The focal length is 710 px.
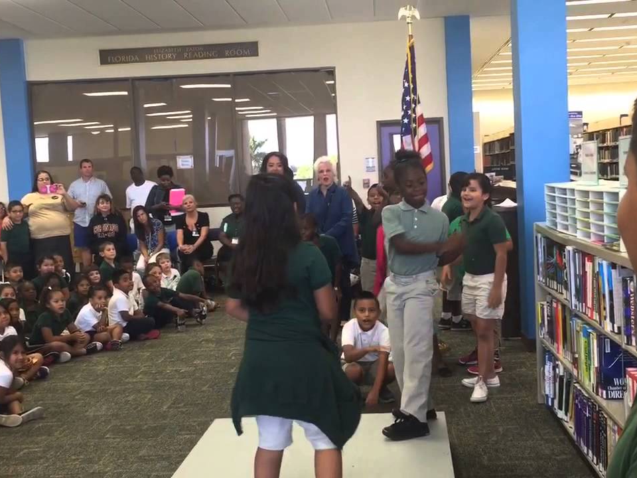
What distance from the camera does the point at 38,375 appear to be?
5.17m

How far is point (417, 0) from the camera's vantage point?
28.3 feet

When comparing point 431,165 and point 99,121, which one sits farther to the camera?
point 99,121

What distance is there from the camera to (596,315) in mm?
2973

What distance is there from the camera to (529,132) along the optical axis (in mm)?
5229

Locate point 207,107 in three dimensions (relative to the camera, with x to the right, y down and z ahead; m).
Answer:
(-1.60, -1.89, 10.33)

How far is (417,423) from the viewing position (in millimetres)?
3317

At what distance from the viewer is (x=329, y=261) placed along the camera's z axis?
4742mm

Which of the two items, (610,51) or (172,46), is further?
(610,51)

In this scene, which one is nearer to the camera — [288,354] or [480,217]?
[288,354]

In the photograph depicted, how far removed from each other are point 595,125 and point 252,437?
47.3ft

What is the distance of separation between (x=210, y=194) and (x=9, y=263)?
3.42 metres

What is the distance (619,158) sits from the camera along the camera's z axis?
10.1ft

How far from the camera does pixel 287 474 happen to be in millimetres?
3039

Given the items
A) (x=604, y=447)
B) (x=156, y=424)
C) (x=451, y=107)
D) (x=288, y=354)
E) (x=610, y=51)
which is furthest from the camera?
(x=610, y=51)

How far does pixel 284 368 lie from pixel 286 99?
27.2ft

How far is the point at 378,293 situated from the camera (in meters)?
4.50

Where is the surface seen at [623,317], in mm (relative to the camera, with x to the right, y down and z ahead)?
(1148, 294, 2651)

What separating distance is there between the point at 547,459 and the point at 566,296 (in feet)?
2.57

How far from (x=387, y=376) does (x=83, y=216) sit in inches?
232

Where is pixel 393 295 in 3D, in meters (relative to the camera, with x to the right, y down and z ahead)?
(0.36, 0.27, 3.40)

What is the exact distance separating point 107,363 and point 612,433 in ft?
13.0

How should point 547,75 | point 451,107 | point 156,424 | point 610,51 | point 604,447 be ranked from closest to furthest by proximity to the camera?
1. point 604,447
2. point 156,424
3. point 547,75
4. point 451,107
5. point 610,51
